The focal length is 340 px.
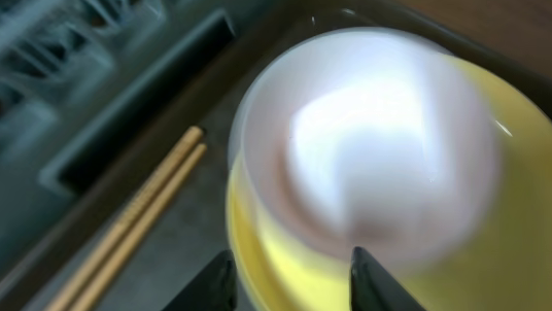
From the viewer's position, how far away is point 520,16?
23.1cm

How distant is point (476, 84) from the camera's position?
18.7 cm

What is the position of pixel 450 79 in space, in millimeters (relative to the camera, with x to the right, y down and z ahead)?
(99, -43, 185)

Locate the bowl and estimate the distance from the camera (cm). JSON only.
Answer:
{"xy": [373, 148], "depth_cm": 19.1}

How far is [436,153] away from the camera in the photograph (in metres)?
0.18

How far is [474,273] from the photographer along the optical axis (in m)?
0.17

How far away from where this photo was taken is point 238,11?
223 millimetres

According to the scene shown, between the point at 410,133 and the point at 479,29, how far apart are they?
10.9 cm

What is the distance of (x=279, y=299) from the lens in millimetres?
174

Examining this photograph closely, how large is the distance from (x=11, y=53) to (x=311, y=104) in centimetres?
14.3

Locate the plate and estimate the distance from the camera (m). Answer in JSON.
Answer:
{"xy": [537, 229], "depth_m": 0.168}

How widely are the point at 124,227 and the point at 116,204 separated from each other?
0.01 metres

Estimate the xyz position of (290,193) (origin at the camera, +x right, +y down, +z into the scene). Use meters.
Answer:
(0.009, 0.021, 0.186)

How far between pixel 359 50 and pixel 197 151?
0.12m

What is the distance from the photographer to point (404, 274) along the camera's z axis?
17.4cm

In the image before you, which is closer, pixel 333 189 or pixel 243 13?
pixel 333 189

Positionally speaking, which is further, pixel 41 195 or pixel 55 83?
pixel 41 195

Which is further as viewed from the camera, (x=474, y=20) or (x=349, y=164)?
(x=474, y=20)

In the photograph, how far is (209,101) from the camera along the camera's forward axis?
0.738 feet
